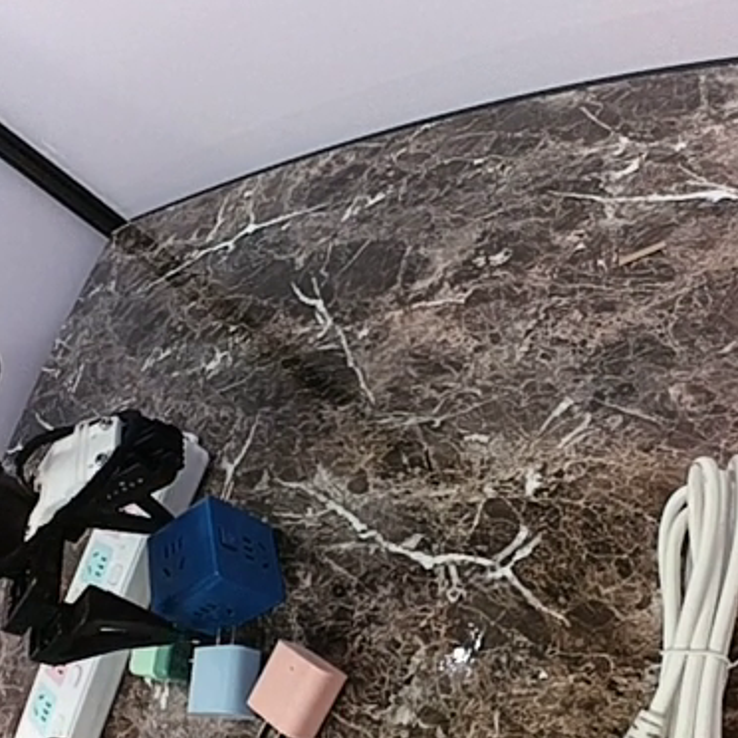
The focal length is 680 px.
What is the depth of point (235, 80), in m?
0.604
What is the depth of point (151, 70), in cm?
61.7
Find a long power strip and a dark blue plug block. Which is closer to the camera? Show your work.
Long power strip: pixel (68, 703), depth ~ 44.7 cm
Dark blue plug block: pixel (215, 558), depth ~ 37.5 cm
Comparison: 37.5 < 44.7
Closer: dark blue plug block
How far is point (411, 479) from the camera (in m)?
0.397
